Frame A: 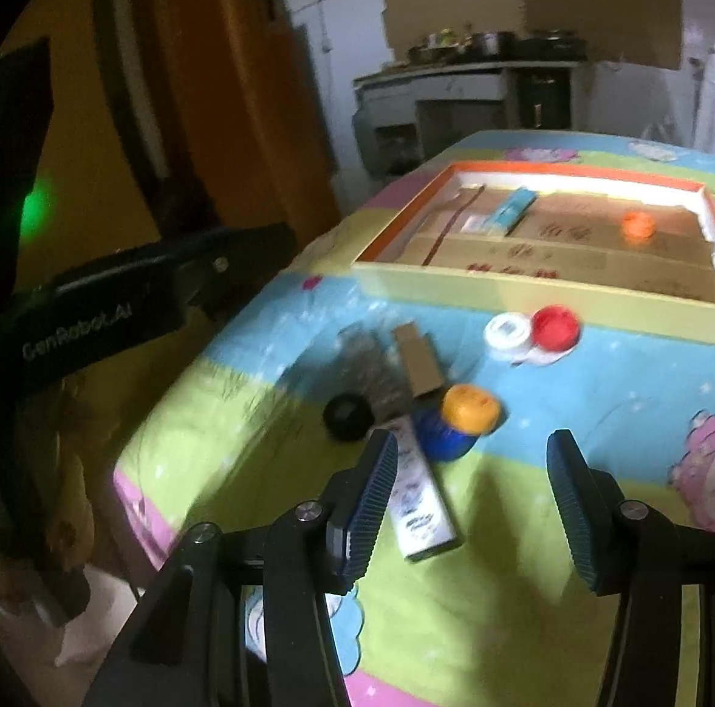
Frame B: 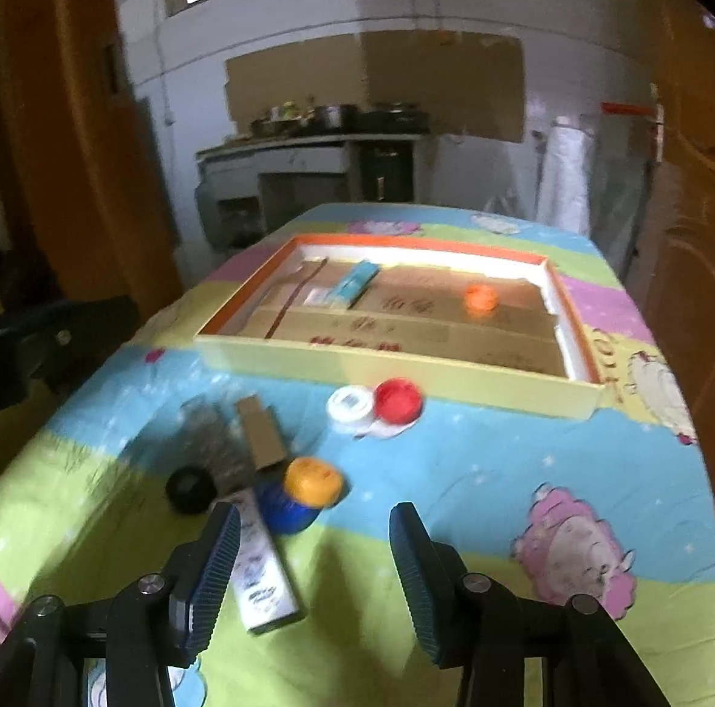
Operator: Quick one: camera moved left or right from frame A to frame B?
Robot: Right.
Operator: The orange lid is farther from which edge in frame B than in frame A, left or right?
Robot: Right.
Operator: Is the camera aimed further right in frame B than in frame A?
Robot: Yes.
